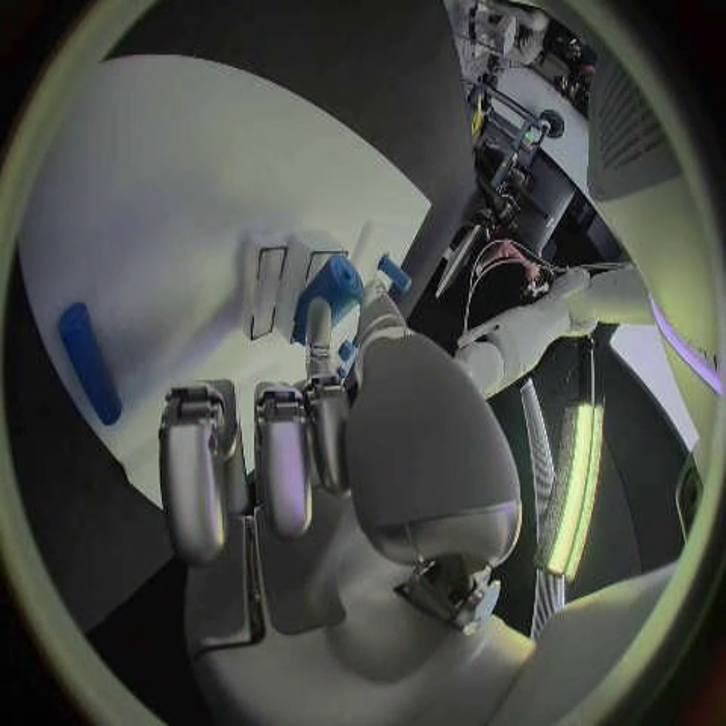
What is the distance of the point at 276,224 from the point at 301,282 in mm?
35

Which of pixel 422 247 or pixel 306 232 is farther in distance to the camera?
pixel 422 247

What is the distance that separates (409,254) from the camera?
333 millimetres

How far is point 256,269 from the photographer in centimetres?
10.0

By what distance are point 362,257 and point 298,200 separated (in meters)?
0.108

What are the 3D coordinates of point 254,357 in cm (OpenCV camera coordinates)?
(-8.8, -0.2, 16.1)

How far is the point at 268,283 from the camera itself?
0.112 m

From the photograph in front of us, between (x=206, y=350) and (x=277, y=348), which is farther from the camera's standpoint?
(x=277, y=348)

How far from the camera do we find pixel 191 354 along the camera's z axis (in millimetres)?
101

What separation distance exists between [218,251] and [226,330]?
0.154ft

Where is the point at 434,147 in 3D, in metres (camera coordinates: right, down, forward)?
(0.091, -0.205, 0.181)

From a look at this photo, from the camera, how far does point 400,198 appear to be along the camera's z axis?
0.640ft

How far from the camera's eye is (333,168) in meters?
0.110

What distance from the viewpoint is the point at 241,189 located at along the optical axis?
0.247 feet

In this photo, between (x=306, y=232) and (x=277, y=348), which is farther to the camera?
(x=277, y=348)

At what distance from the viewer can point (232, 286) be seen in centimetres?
10.4

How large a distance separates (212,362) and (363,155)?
6.35 inches
